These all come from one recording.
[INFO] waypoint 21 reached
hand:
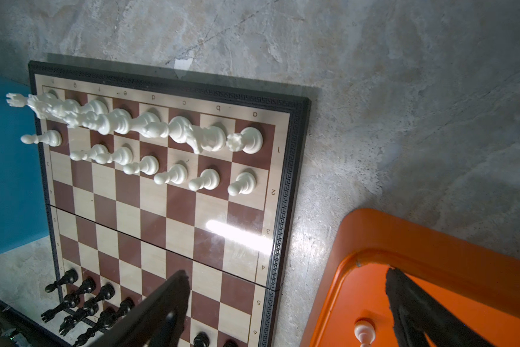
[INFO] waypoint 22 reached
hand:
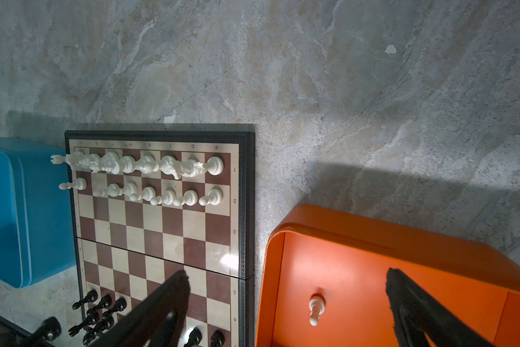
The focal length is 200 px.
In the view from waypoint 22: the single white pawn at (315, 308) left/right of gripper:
Right.
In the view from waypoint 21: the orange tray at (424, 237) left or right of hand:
Right.
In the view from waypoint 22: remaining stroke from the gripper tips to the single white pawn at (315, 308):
5.2 centimetres.
